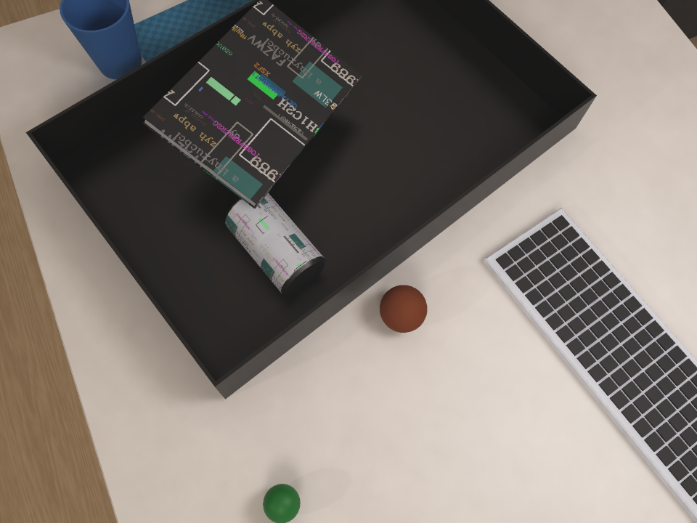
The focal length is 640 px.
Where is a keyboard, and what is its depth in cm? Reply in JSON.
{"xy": [609, 344], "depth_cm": 76.0}
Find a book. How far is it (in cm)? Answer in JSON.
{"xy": [253, 102], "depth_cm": 77.5}
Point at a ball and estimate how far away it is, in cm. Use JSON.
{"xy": [281, 503], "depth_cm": 66.0}
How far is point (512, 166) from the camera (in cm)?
81.2
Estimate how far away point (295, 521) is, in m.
0.69
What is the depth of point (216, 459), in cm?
71.2
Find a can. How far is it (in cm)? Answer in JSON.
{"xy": [275, 244], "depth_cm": 73.9}
